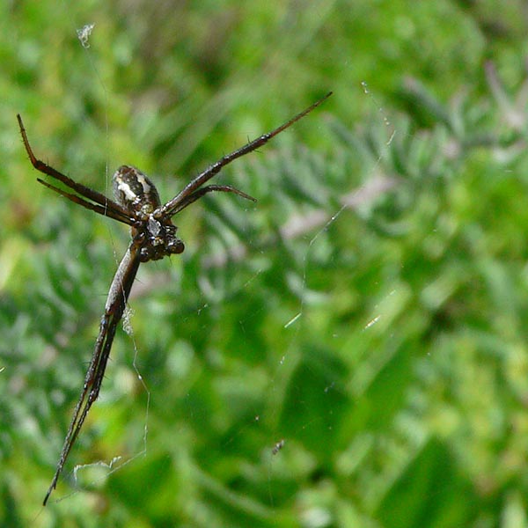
(1) Depth of the spider located at column 140, row 250 from the viewer? Report lengths in cm.
Solution: 13 centimetres.
(2) Okay, and how long is the spider located at column 140, row 250? Report lengths in cm.
Solution: 5 centimetres.
